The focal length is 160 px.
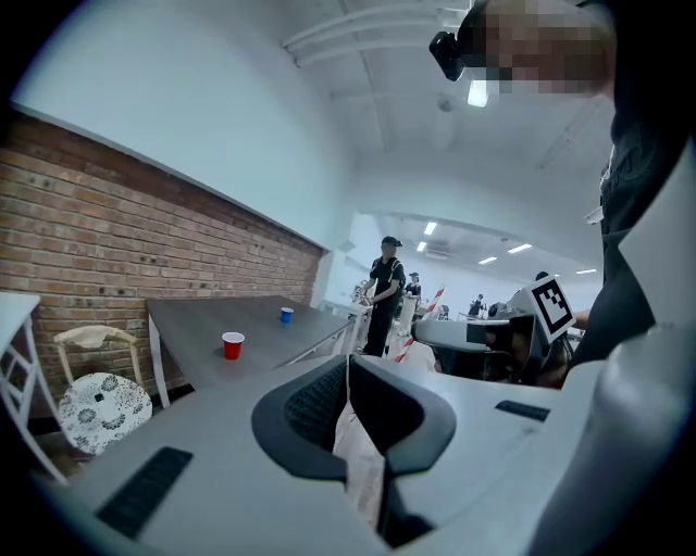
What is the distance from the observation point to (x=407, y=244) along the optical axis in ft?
20.364

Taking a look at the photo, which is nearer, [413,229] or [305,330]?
[305,330]

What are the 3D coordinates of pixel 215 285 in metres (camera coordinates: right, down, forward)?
(-0.969, 0.069, 1.012)

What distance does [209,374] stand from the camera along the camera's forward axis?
0.370 metres

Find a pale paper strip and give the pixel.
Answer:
[360, 457]

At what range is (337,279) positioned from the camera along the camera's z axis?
263.4 cm

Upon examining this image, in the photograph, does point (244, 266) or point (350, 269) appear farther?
point (350, 269)

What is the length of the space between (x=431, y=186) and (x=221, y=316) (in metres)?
2.734

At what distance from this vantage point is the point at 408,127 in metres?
1.822

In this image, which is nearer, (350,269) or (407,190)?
(407,190)

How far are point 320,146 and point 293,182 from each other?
25.65 inches

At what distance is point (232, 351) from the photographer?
48.1 centimetres

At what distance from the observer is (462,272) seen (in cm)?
553.4

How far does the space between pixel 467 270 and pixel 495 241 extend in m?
1.628

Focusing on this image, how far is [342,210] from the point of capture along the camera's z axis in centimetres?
241.3

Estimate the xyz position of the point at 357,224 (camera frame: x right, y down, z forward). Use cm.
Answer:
(13.7, -80.6, 249.5)

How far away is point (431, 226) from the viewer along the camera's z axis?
3.993 meters

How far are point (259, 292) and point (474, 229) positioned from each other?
2784 mm
